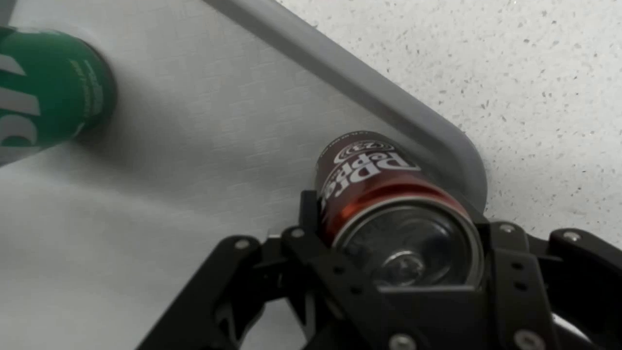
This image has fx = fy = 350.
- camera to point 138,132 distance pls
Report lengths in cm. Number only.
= 21.0
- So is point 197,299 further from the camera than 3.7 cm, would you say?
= yep
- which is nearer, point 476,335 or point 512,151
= point 476,335
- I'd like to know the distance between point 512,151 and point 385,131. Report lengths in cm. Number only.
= 8.1
